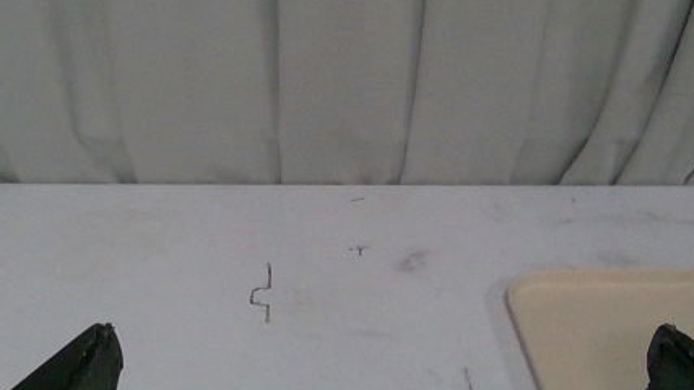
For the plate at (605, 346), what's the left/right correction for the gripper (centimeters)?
right: 19.9
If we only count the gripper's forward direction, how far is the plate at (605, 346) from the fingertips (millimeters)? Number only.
262
